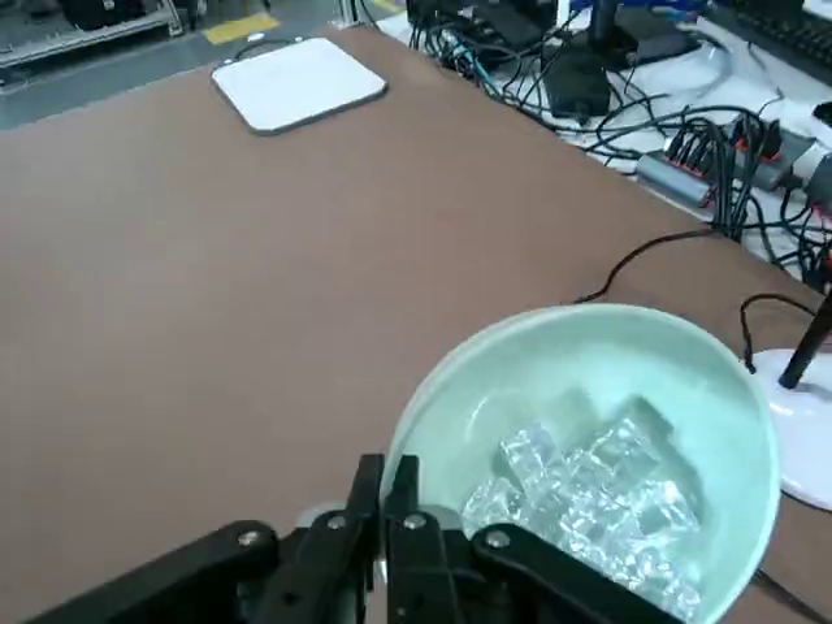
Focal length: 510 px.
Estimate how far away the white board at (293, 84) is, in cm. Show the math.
Physical span ~ 24.0 cm
Endpoints: (231, 104), (360, 64)
Apparent span = sqrt((360 - 231)**2 + (104 - 64)**2) = 135 px
Depth = focal length * physical span / apparent span = 510 * 24.0 / 135 = 90.7 cm
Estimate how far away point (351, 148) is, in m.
0.732
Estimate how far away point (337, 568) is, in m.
0.092
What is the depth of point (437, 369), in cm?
15.8
